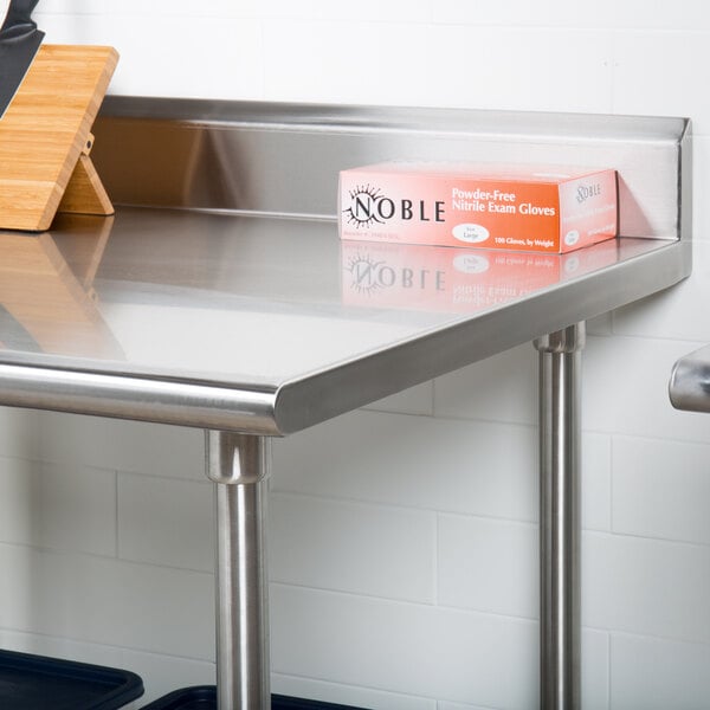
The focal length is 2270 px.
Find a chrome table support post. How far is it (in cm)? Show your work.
Location: (241, 568)
Opposite edges: (237, 436), (244, 708)
Size in pixels = √((244 - 237)² + (708 - 436)²) = 272 px
Real size ≈ 20.3 cm
Distance from the camera = focal length × real size / size in pixels = 2270 × 20.3 / 272 = 169.4 cm
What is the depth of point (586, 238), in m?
2.09
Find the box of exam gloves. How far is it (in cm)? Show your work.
Location: (478, 205)
Opposite edges: (339, 202), (615, 210)
Size in pixels = √((615 - 339)² + (210 - 202)²) = 276 px
Real size ≈ 25.4 cm
Distance from the camera = focal length × real size / size in pixels = 2270 × 25.4 / 276 = 208.9 cm
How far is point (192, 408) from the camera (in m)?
1.53
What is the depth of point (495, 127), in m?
2.22
